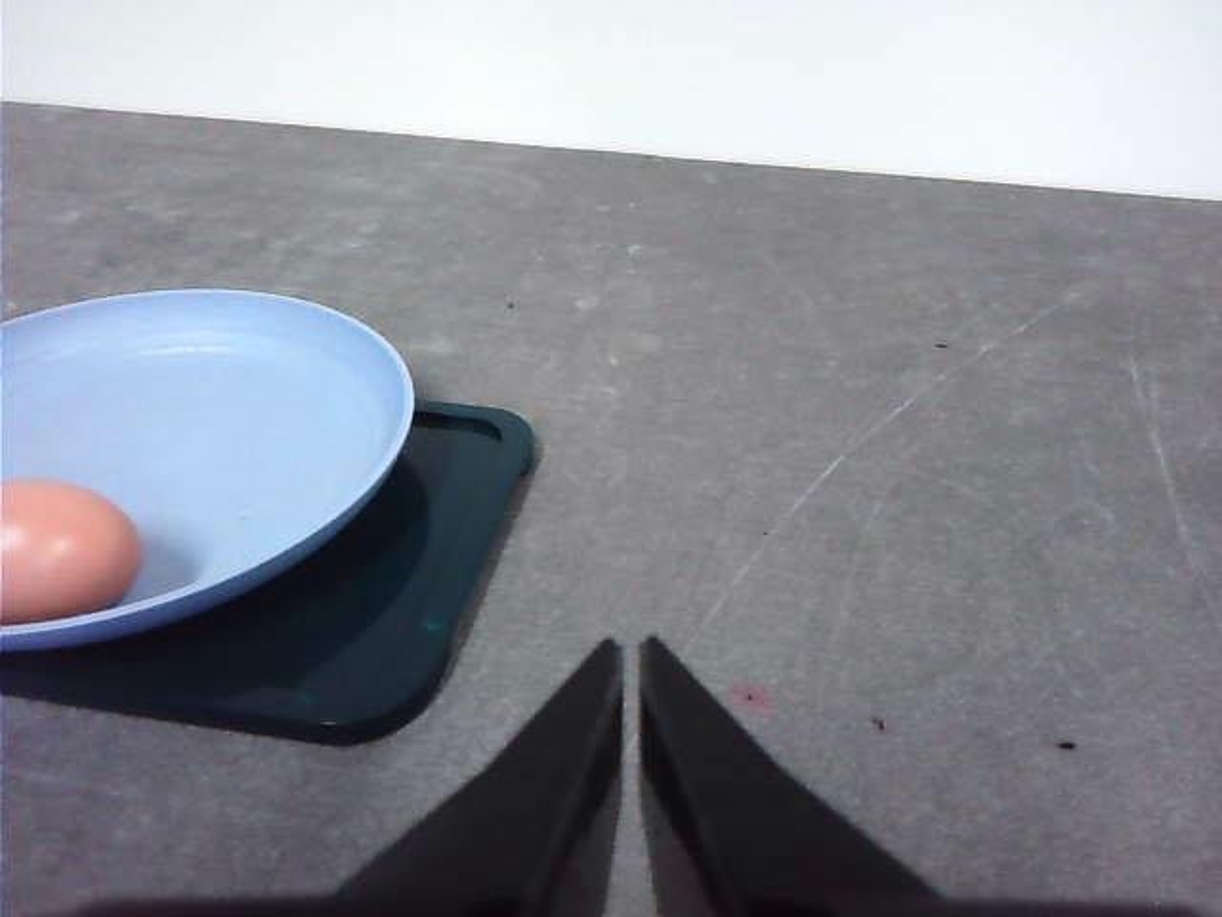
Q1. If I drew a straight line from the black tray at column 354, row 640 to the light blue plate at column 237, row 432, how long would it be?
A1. approximately 4.8 inches

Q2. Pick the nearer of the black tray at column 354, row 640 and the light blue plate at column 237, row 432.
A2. the black tray

